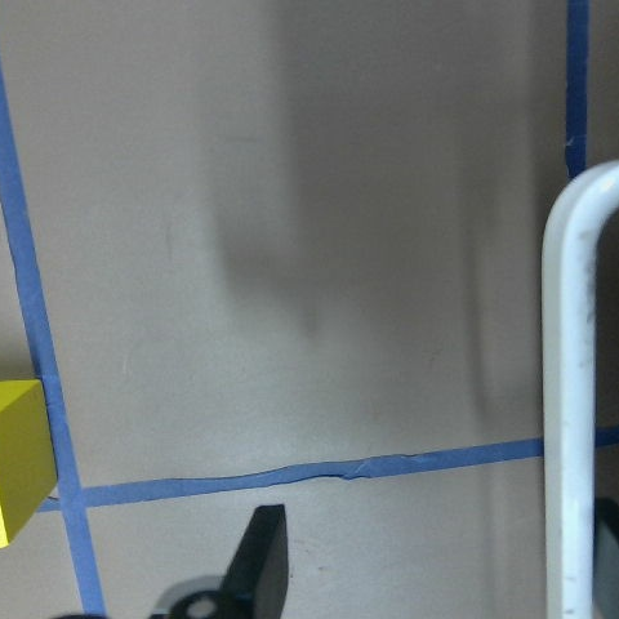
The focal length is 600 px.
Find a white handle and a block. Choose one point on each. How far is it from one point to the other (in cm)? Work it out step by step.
White handle: at (605, 187), depth ≈ 14.9 cm
Block: at (12, 473), depth ≈ 23.3 cm
Offset across the image ≈ 22.1 cm
Depth offset = 23.3 - 14.9 = 8.4 cm
Straight-line distance = √(offset across the image² + depth offset²) = √(22.1² + 8.4²) = 23.6 cm
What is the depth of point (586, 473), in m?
0.16
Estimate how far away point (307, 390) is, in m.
0.28
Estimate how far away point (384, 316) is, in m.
0.28
